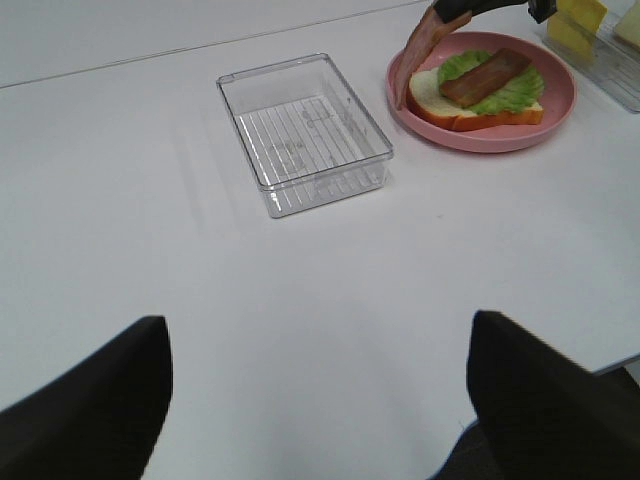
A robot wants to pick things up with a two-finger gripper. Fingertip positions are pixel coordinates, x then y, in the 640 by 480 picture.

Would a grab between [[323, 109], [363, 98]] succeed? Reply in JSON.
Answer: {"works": true}

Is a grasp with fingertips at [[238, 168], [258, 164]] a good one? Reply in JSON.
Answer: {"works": true}

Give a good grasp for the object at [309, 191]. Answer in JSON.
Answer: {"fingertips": [[325, 112], [367, 104]]}

